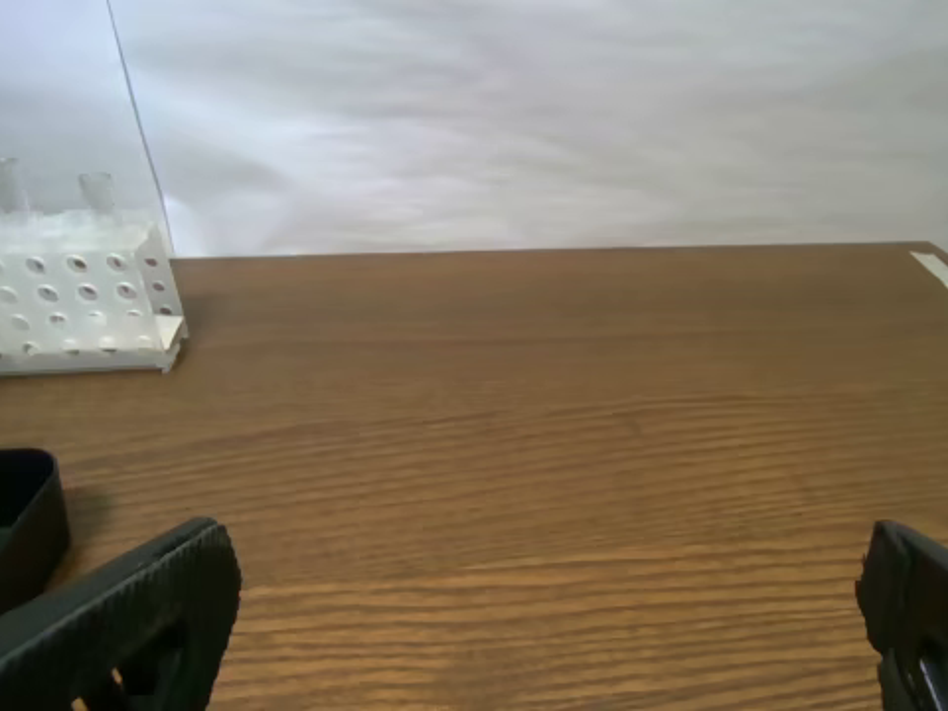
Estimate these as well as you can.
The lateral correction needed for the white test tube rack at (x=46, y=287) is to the left.
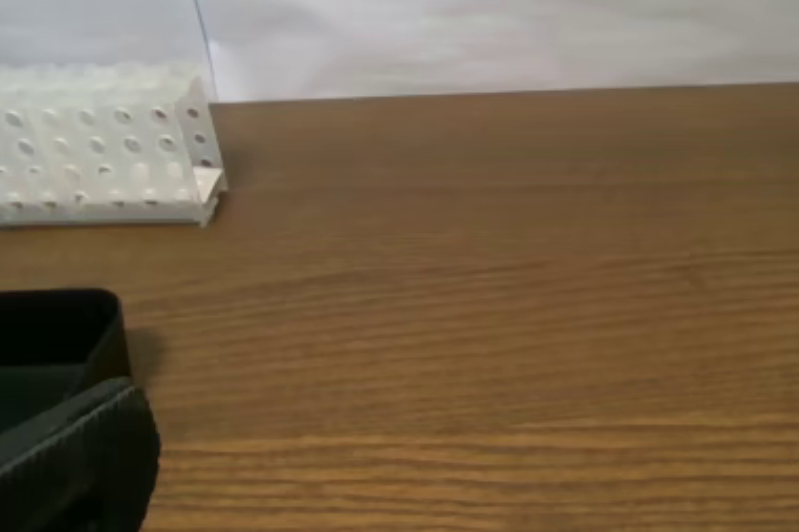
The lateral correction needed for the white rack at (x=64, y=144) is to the left.
